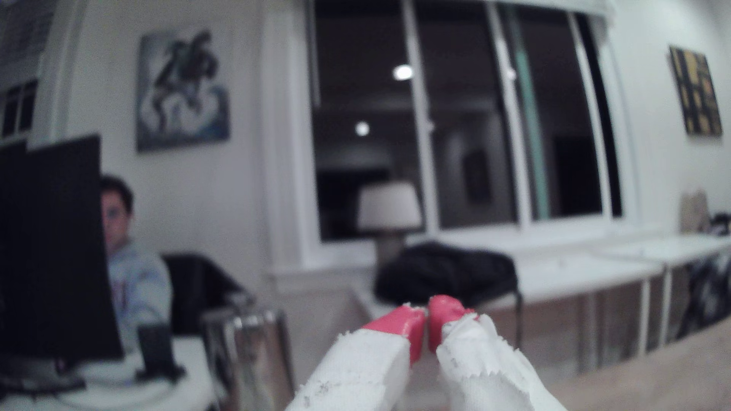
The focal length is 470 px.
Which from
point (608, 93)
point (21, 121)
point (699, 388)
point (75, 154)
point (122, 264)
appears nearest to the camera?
point (699, 388)

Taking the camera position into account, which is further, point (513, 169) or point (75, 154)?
point (513, 169)

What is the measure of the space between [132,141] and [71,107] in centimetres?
45.0

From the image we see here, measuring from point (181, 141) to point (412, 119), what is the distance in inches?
41.84

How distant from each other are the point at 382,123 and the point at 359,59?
0.332 m

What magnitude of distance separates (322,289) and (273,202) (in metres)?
0.419

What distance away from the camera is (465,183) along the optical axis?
2.184 m

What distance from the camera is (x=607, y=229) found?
231.2 cm

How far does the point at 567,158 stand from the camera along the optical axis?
2.299 m

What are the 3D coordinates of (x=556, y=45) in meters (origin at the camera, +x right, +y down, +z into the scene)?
(0.968, -0.955, 2.325)

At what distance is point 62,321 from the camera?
0.654 meters

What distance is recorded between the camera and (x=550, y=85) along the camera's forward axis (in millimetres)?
2302

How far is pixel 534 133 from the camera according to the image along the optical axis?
226.5 cm

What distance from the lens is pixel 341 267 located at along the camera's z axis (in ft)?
6.310

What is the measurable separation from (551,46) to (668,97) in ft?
2.993

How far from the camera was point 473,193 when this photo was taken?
219.1 centimetres

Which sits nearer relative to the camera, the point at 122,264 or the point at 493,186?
the point at 122,264

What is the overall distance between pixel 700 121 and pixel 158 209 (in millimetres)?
3295

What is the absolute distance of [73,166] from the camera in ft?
2.240

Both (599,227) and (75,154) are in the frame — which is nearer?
(75,154)

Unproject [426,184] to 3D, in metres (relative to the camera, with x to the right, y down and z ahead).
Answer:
(0.193, -0.140, 2.137)

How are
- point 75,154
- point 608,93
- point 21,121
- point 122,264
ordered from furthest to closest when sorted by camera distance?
point 608,93
point 21,121
point 122,264
point 75,154

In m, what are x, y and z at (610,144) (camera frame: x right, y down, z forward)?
(1.283, -0.405, 2.360)
